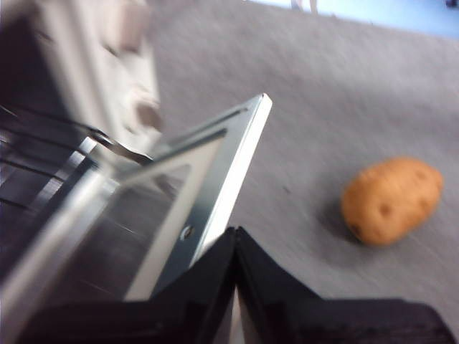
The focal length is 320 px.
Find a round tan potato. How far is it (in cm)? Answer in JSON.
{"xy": [392, 195], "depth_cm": 26.3}
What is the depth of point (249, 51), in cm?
46.4
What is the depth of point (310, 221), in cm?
30.2
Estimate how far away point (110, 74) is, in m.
0.197
